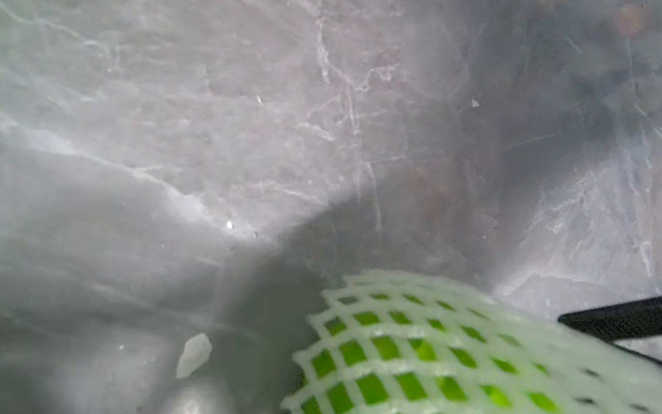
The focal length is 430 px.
Comparing how far the spot at x=346, y=263 and the spot at x=131, y=338 are from the camera, the farther is the spot at x=346, y=263.
Between the spot at x=68, y=386 and the spot at x=207, y=46, the distance is 99 millimeters.
The front-to-back separation from the spot at x=207, y=46 back to the spot at x=650, y=266 is 218 millimeters.
